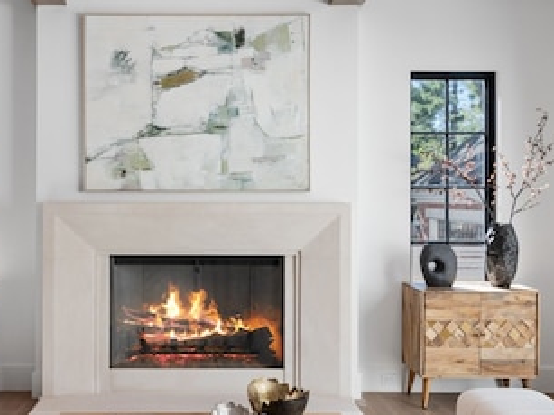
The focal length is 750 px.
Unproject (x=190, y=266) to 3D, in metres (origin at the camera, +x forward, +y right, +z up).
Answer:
(4.73, -0.55, -0.37)

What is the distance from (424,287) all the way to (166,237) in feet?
5.30

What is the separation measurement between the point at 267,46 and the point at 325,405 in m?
2.20

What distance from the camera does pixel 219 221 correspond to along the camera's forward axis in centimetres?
461

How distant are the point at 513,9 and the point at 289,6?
1.50m

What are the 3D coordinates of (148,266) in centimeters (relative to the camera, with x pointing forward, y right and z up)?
(471, -82, -37)

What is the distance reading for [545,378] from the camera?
5.11m

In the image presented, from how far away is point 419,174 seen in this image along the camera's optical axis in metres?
5.09

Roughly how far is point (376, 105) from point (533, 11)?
3.92 feet

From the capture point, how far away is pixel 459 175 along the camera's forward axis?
16.8ft

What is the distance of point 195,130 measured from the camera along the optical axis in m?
4.64

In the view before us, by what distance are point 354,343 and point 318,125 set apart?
4.55 ft

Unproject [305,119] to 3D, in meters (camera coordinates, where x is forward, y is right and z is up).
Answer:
(4.70, 0.17, 0.55)

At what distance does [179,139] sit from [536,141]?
2.33m

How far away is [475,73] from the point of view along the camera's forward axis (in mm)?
5086

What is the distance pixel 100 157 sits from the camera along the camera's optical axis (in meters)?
4.58

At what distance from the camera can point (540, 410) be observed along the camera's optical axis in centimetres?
316

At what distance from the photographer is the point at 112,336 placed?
4643 mm
